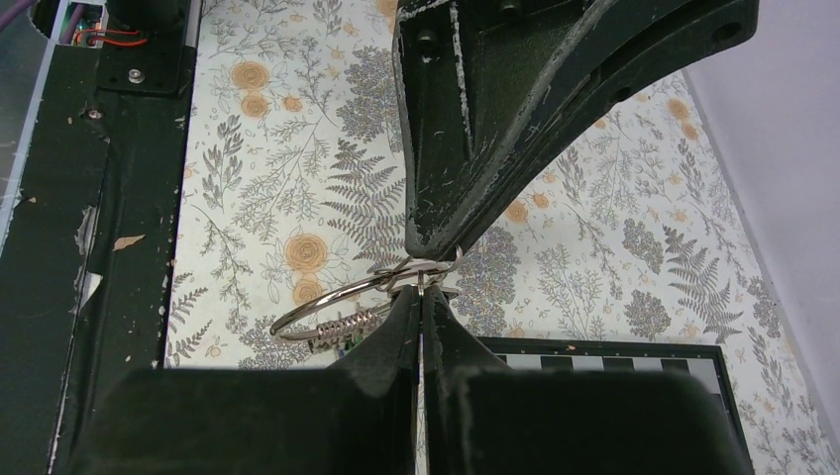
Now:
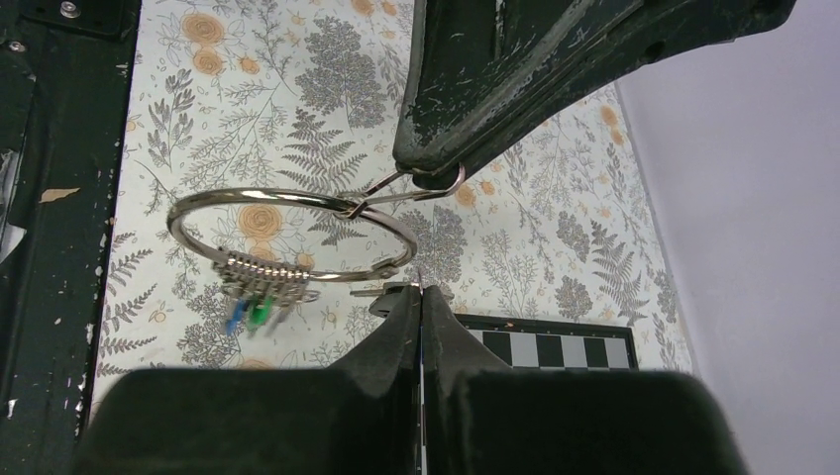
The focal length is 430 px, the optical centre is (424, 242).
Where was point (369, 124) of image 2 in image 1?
hidden
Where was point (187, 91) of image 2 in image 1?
[236, 135]
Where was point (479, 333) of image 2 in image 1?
[536, 357]
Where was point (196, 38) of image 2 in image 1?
[244, 84]
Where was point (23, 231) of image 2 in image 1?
[100, 277]
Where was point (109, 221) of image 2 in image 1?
[170, 263]
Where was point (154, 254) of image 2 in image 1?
[209, 292]
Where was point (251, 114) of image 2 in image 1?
[295, 150]
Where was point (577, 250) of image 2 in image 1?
[648, 261]
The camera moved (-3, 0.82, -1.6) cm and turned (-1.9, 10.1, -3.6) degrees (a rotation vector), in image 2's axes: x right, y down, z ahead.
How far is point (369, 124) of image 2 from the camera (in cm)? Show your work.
Match in image 1: hidden, so can't triangulate
Depth by eye ≈ 49.3 cm
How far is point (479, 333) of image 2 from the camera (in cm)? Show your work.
Match in image 1: (536, 357)
Lens distortion: small
Without the rotation = (536, 357) rotated by (1.9, -10.1, 3.6) degrees = (451, 343)
Disparity in x = 451 - 479 = -28 px
Pixels from centre = 451 - 424 = 27 px
Depth = (focal length × move right - pixels from centre × move ahead) / disparity = (430 × (-3) - 27 × (-1.6)) / (-28) = (-1290 - (-43.2)) / (-28) = -1246.8 / (-28) = 44.5 cm
